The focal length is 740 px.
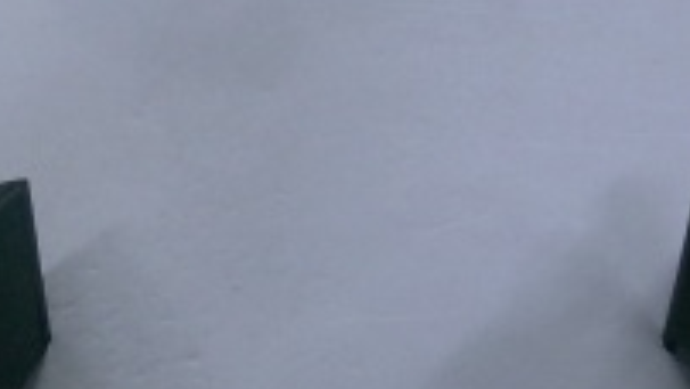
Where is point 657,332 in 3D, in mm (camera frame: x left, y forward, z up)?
(-42, 101, -19)

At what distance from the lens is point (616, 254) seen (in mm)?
106

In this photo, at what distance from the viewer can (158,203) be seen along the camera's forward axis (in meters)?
0.105

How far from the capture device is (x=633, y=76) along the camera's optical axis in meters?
0.122

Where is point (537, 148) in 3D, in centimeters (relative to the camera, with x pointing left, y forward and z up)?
(-2.9, 11.4, 0.7)

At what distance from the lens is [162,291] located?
3.89 inches

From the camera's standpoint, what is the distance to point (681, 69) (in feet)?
0.406

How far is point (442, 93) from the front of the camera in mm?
118

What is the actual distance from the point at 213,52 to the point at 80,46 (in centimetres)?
2.1

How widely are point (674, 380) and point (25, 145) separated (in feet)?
0.318

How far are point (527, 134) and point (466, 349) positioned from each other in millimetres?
36

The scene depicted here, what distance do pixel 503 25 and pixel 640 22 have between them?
0.077 ft

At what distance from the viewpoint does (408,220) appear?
0.107m

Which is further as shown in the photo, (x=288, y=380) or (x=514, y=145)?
(x=514, y=145)

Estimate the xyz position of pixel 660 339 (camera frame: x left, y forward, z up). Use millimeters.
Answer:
(-42, 100, -20)

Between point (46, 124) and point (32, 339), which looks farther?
point (46, 124)

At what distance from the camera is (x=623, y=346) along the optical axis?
0.327 feet

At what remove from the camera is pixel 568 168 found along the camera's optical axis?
113mm

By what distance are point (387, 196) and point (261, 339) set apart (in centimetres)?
2.8

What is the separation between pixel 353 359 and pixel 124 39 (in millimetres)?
64
